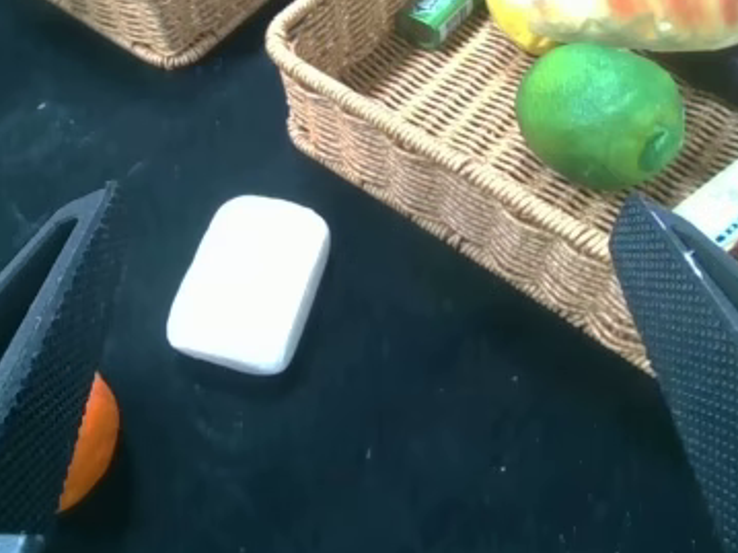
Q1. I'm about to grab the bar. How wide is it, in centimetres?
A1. 6.3 cm

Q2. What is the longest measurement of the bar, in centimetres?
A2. 8.8 cm

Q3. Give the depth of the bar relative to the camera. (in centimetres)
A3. 31.7 cm

